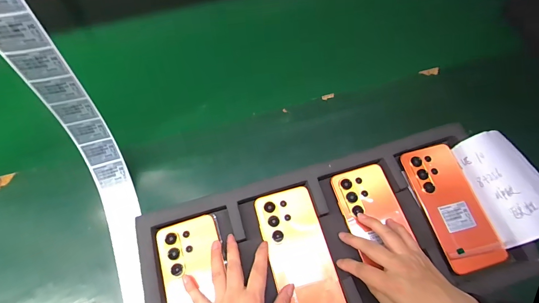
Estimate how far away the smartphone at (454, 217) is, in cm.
42.1
